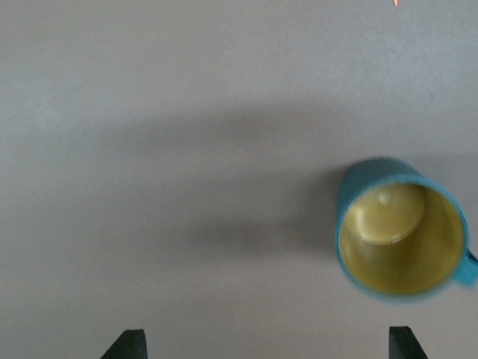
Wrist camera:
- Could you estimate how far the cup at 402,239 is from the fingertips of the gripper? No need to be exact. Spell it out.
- eight inches
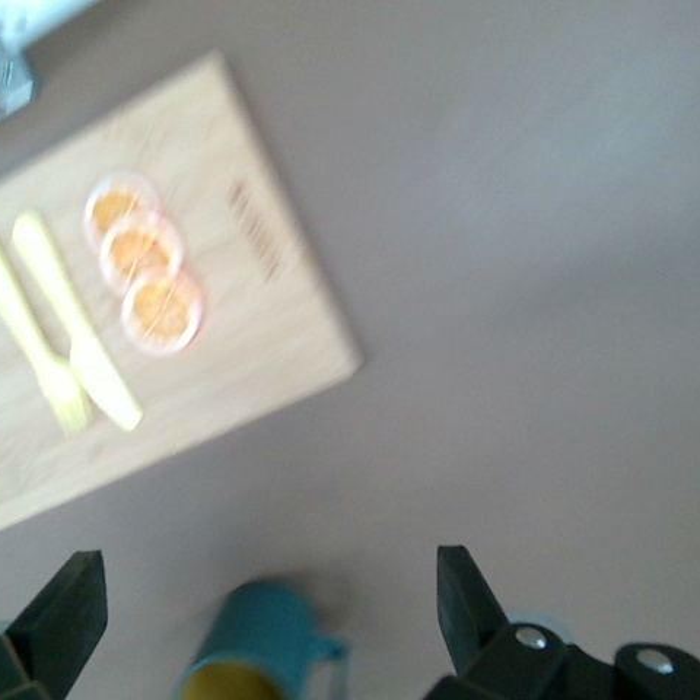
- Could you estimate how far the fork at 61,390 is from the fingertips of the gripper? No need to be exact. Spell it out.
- twelve inches
